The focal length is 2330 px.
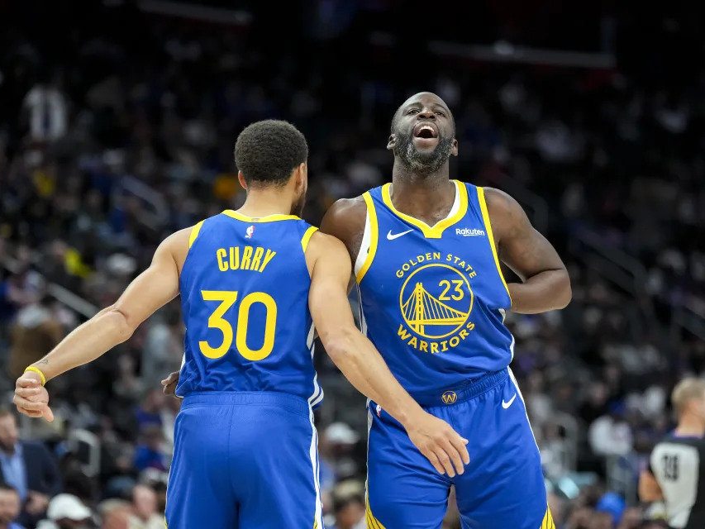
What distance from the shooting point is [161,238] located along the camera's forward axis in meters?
32.3

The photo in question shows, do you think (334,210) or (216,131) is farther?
(216,131)

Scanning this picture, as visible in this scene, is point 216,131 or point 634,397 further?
point 216,131

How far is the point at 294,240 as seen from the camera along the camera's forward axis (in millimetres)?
10212

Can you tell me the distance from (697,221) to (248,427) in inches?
1419

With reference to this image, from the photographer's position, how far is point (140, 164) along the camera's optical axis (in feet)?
118

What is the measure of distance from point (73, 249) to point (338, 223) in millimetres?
19543

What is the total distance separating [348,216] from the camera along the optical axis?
11242 millimetres

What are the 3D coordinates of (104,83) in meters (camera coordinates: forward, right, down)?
(38.46, -4.10, -3.00)

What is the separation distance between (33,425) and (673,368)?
16194mm

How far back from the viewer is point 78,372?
84.4ft

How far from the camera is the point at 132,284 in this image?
1024cm

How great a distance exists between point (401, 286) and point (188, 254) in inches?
42.9

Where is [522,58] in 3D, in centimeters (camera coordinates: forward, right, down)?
(5389, 395, -478)

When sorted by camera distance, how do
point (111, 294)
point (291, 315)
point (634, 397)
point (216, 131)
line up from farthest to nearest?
point (216, 131)
point (634, 397)
point (111, 294)
point (291, 315)

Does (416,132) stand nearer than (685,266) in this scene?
Yes

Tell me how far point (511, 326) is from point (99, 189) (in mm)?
6529

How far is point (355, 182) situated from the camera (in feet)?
135

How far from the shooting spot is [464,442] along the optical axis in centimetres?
987

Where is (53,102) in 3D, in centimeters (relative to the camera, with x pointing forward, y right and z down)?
(3605, -464, -250)

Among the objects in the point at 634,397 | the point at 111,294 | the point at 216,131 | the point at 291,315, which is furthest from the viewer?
the point at 216,131

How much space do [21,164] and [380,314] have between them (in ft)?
71.8

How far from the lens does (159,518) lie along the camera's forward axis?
19.0 meters
